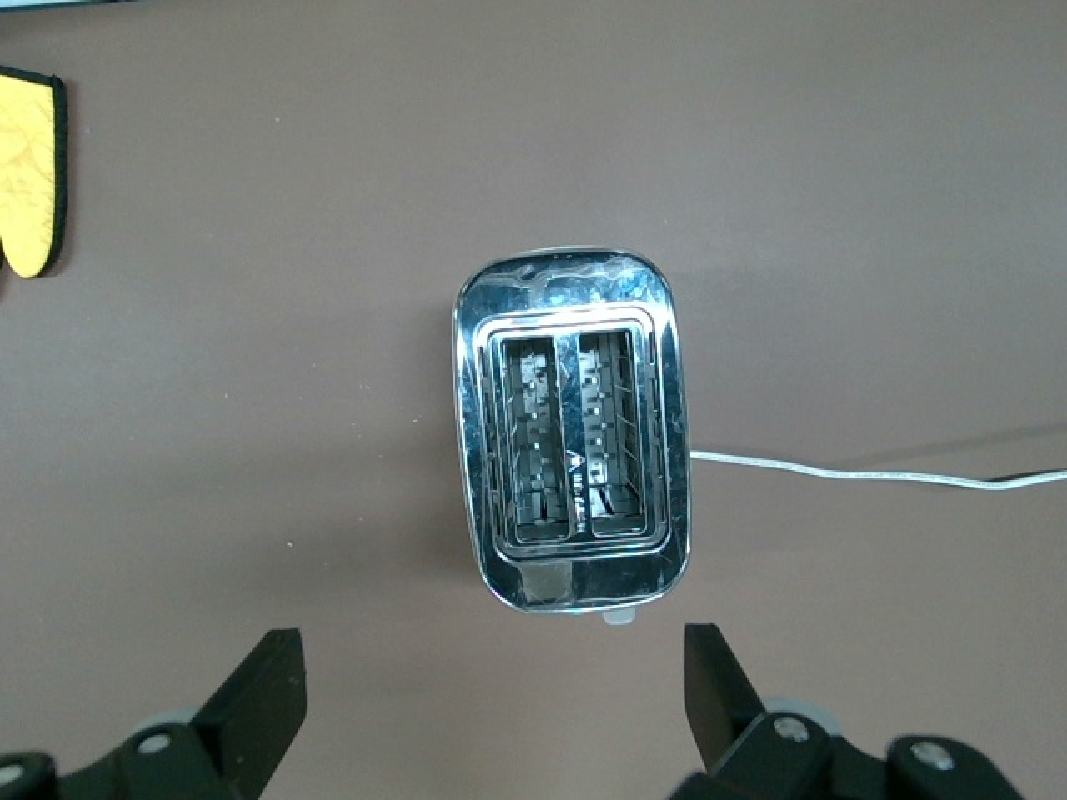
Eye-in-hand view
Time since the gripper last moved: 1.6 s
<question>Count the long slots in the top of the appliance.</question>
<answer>Two</answer>
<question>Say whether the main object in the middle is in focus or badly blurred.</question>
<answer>Mostly in focus</answer>
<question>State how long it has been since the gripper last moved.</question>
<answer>1.6 s</answer>
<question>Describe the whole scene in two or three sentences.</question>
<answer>A shiny chrome toaster with empty slots sits on a plain grey-brown surface, with a pale cord running off to the right. Part of a yellow item with dark trim shows at the left edge. Black gripper fingers reach in from the bottom of the view.</answer>
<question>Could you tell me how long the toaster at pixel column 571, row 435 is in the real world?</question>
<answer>0.248m</answer>
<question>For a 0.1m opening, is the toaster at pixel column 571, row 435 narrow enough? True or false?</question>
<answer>False</answer>
